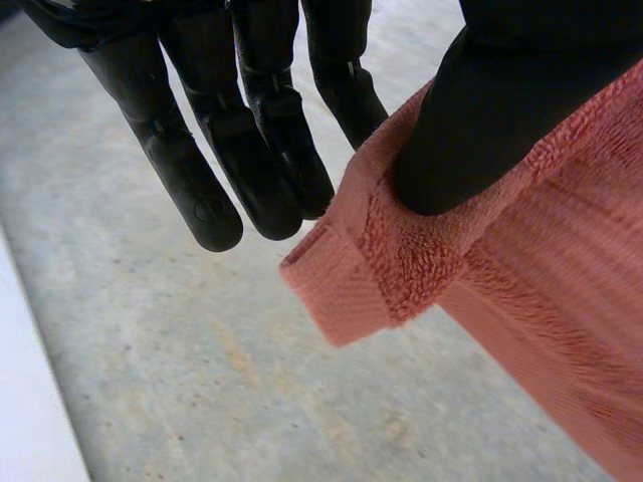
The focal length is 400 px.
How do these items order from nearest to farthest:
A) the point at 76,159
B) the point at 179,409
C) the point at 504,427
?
the point at 504,427
the point at 179,409
the point at 76,159

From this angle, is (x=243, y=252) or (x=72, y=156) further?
(x=72, y=156)

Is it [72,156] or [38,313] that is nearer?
[38,313]

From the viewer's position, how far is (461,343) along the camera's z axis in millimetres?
446

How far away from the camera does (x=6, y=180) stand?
76.4 centimetres

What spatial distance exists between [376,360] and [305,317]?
103mm

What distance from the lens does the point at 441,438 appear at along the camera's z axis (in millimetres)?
410

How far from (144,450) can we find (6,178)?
627mm

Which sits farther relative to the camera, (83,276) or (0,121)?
(0,121)

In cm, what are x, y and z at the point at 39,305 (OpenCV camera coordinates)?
(-44.0, 9.6, 60.8)

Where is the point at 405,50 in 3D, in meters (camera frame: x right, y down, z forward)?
(0.142, -0.332, 0.672)

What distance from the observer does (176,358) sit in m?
0.517

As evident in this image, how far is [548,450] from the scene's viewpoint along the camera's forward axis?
0.385 m

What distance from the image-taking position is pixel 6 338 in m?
0.559

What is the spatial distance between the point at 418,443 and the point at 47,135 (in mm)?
885

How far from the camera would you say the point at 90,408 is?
51.4cm

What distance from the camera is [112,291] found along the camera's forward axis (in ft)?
1.934

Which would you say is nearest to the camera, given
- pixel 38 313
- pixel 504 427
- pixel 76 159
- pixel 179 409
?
pixel 504 427

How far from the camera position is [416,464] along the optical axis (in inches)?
15.92

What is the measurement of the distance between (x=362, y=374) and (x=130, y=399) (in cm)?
30.4

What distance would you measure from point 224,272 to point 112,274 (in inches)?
7.51

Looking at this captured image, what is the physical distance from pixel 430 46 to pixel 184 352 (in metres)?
0.618

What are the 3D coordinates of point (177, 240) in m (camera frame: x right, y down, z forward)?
(-0.223, -0.006, 0.605)
